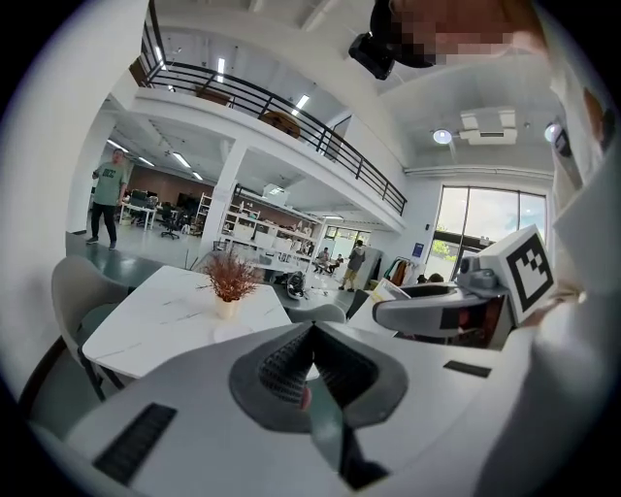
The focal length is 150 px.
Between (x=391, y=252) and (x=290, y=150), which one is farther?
(x=391, y=252)

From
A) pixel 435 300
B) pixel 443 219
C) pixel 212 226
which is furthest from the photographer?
pixel 443 219

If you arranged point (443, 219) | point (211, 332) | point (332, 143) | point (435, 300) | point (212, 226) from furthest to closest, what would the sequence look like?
point (443, 219) → point (332, 143) → point (212, 226) → point (211, 332) → point (435, 300)

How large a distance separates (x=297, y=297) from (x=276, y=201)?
6.139 feet

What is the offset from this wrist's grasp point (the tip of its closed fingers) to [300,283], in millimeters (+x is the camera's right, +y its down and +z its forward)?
(-212, 668, 2751)

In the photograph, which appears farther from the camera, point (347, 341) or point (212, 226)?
point (212, 226)

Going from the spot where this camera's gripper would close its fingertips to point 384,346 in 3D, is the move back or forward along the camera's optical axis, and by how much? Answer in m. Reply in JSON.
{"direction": "back", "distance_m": 0.048}

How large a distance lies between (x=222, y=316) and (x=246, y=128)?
2709 mm

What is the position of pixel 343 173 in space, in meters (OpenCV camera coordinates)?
(0.685, -1.579, 2.863)

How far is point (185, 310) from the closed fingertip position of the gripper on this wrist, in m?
0.583

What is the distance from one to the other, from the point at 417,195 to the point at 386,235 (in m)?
1.735

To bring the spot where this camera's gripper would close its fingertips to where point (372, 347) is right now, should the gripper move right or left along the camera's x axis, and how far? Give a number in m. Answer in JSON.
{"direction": "right", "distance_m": 0.023}

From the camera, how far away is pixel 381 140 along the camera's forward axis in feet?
11.288

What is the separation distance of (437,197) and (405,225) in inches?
54.50

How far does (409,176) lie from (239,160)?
17.555 feet

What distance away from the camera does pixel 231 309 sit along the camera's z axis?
48.7cm

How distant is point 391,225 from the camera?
412.7 cm

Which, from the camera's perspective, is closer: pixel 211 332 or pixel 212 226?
pixel 211 332

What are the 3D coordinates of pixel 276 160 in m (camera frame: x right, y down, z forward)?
(-0.663, -1.680, 2.539)

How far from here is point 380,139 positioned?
342.4 centimetres

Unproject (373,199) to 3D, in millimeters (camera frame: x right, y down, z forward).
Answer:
(1581, -1225, 3443)

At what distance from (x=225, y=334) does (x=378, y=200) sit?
4.067 meters

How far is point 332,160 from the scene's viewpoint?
9.970 ft

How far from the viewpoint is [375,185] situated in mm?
3767

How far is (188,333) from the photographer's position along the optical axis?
33.1 cm

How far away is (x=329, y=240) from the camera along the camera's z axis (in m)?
5.693

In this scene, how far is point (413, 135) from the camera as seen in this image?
317.0 cm
